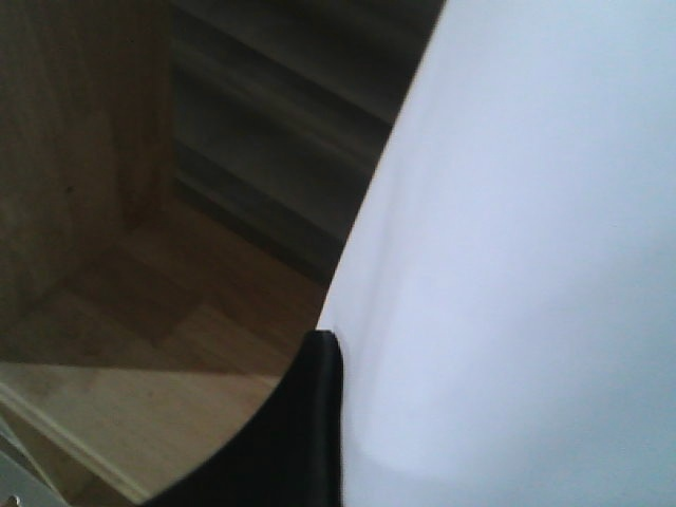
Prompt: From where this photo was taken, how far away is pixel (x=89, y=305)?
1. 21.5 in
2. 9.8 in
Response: 1

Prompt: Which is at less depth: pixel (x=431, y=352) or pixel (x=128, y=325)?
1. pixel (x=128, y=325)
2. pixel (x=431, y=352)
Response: 2

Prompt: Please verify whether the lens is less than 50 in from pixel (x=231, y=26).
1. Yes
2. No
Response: 1

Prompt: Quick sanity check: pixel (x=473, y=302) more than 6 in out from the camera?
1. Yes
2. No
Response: 2

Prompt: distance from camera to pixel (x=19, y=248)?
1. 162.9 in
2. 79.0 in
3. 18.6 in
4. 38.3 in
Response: 3

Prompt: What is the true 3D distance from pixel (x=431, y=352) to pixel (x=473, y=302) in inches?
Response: 0.4 in.

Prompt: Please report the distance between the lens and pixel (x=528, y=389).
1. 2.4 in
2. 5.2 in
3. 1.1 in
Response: 1

